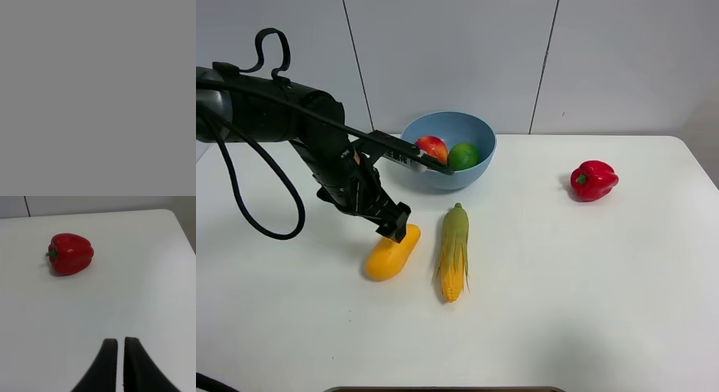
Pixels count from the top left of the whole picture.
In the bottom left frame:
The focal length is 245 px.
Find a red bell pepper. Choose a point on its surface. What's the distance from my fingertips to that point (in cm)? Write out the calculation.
Where the fingertips would meet: at (123, 358), depth: about 12.0 cm
Red bell pepper: at (70, 253), depth: about 48.3 cm
Forward = object depth - fingertip depth = 48.3 - 12.0 = 36.3 cm
Right of the fingertips: about -8.9 cm
Down from the fingertips: about -11.4 cm
Straight-line distance = sqrt(forward^2 + right^2 + down^2) = sqrt(36.3^2 + (-8.9)^2 + (-11.4)^2) = 39.1 cm
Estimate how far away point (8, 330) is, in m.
0.436
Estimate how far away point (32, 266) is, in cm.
53.9
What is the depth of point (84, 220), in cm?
65.6
